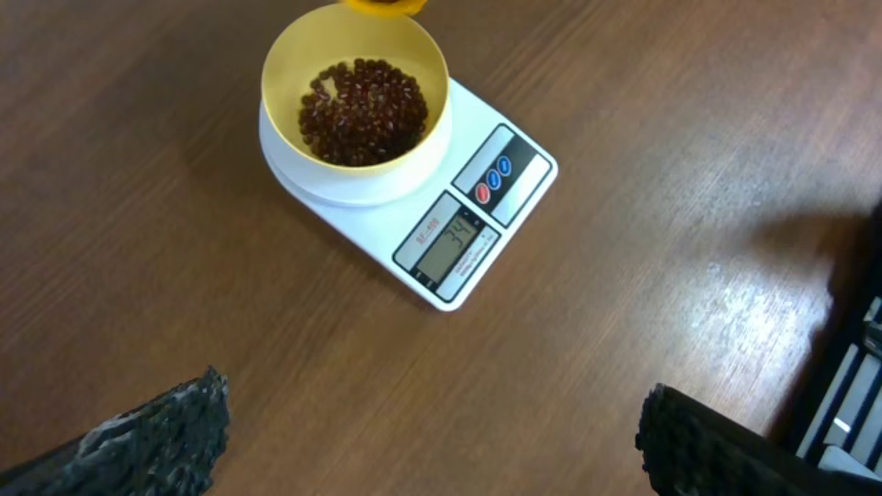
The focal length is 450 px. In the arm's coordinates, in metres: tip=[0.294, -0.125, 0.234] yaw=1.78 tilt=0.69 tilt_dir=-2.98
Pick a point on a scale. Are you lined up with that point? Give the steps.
Scale: pixel (430, 218)
Going straight down, the gripper lands at: (425, 370)
Offset right in the picture ≈ 0.001 m
Offset up in the picture ≈ 0.111 m
Picture right, in the arm's axes = (cos(yaw), sin(yaw)) = (cos(1.78), sin(1.78)) = (-0.208, 0.978)
Picture up, in the arm's axes = (-sin(yaw), cos(yaw)) = (-0.978, -0.208)
Move = offset right × picture right + offset up × picture up = 0.001 × (-0.208, 0.978) + 0.111 × (-0.978, -0.208) = (-0.109, -0.022) m
Target = tip + move = (0.294, -0.125) + (-0.109, -0.022) = (0.185, -0.147) m
Length of the move = √((-0.109)² + (-0.022)²) = 0.111 m
Lined up (within 0.02 m)? 0.111 ≥ 0.02, so no
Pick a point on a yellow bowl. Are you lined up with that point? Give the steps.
Yellow bowl: pixel (338, 35)
Going straight down, the gripper lands at: (425, 370)
Offset right in the picture ≈ -0.067 m
Offset up in the picture ≈ 0.231 m
Picture right, in the arm's axes = (cos(yaw), sin(yaw)) = (cos(1.78), sin(1.78)) = (-0.208, 0.978)
Picture up, in the arm's axes = (-sin(yaw), cos(yaw)) = (-0.978, -0.208)
Move = offset right × picture right + offset up × picture up = -0.067 × (-0.208, 0.978) + 0.231 × (-0.978, -0.208) = (-0.212, -0.114) m
Target = tip + move = (0.294, -0.125) + (-0.212, -0.114) = (0.082, -0.239) m
Length of the move = √((-0.212)² + (-0.114)²) = 0.241 m
Lined up (within 0.02 m)? 0.241 ≥ 0.02, so no
